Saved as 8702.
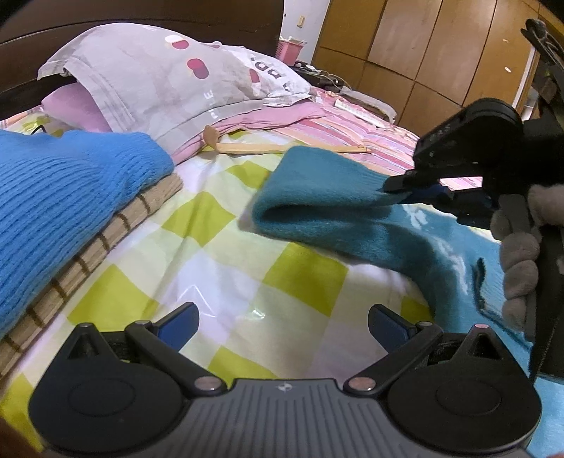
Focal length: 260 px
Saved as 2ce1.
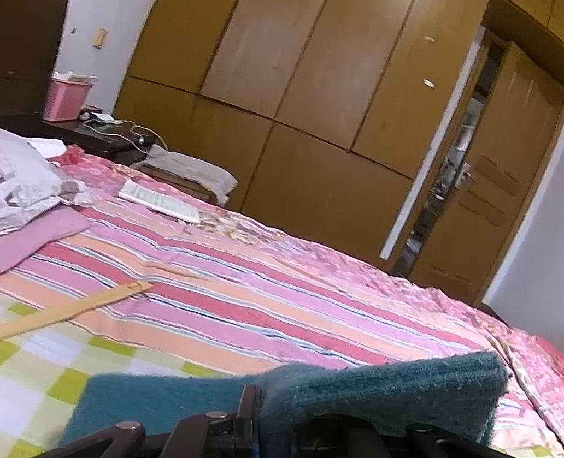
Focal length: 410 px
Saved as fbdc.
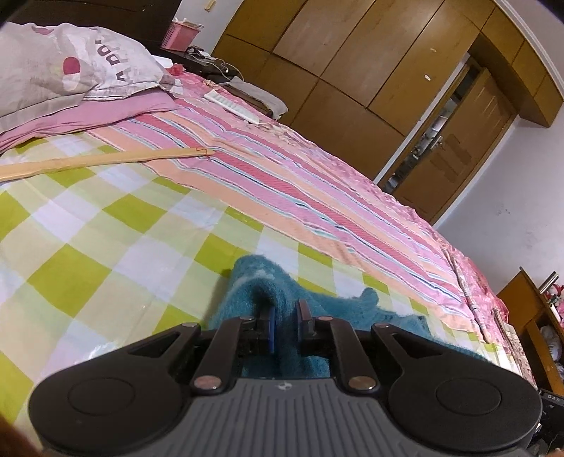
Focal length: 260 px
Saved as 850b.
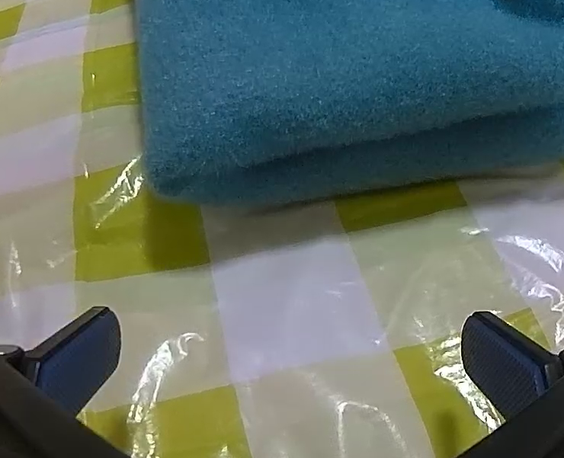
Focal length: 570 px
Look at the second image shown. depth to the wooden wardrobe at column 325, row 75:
200.3 cm.
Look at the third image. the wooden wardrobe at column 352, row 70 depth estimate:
157.8 cm.
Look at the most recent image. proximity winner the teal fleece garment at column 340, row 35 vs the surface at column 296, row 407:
The surface at column 296, row 407.
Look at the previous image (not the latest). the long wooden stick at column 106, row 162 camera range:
27.5 cm.
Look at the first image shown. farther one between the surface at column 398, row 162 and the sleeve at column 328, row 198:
The surface at column 398, row 162.
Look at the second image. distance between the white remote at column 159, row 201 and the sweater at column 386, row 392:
93.4 cm.
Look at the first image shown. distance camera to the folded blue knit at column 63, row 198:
11.0 cm.
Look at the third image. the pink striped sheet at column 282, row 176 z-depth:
53.9 cm.
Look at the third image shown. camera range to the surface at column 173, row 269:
21.4 cm.
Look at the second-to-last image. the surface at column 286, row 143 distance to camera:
71.7 cm.
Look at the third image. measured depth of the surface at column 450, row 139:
207.5 cm.
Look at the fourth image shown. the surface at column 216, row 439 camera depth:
17.5 cm.
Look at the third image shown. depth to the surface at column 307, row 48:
151.2 cm.
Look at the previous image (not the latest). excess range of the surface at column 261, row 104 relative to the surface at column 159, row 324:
84.3 cm.
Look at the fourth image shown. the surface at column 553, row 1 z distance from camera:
21.4 cm.
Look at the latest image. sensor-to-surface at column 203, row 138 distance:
20.0 cm.
